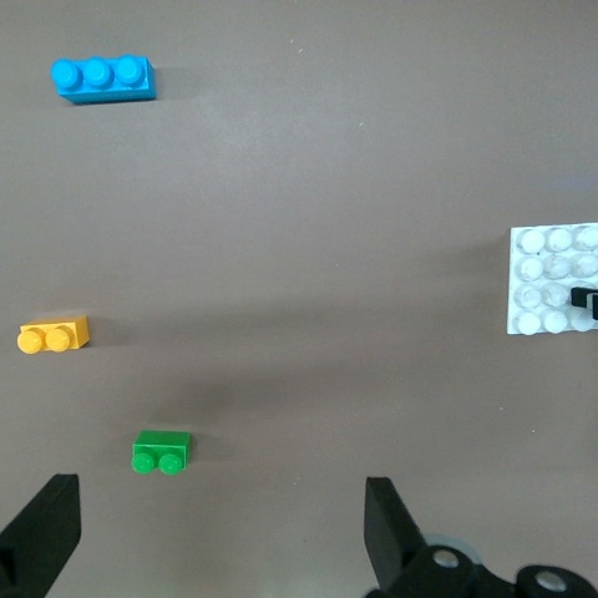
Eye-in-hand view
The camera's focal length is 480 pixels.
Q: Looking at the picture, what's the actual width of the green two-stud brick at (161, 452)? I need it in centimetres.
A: Approx. 6.5 centimetres.
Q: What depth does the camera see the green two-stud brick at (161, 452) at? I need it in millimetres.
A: Approx. 561 millimetres.
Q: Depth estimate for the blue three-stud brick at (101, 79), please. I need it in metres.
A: Approx. 0.477 metres.
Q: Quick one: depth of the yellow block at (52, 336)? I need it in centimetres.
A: Approx. 52.6 centimetres.
